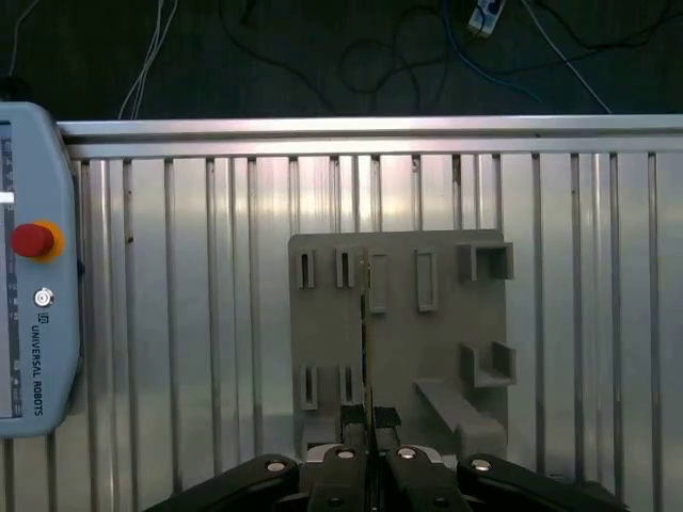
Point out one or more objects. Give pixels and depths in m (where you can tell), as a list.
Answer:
- grey holder plate (399, 332): 0.402 m
- teach pendant (37, 309): 0.366 m
- ram (368, 340)

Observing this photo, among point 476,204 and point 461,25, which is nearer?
point 476,204

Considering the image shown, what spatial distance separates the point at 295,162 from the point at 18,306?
0.277 meters

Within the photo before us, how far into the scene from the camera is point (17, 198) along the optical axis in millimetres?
364

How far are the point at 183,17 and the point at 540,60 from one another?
1.062 meters

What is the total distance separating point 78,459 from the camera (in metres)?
0.402

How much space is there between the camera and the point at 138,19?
48.03 inches

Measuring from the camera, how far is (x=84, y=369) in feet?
1.315

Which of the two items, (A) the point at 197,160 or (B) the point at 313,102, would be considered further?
(B) the point at 313,102

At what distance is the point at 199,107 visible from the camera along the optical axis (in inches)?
47.95

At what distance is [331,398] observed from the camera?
401 mm

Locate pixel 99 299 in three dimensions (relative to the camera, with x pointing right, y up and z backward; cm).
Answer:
(-22.9, -3.5, -40.1)

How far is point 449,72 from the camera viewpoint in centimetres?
123.8

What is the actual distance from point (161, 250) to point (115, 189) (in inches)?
2.87

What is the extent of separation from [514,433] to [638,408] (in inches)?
5.03

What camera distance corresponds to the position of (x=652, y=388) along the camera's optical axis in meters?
0.417

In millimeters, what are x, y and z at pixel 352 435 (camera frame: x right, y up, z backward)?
(4, -56, -135)

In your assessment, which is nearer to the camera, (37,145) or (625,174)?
(37,145)
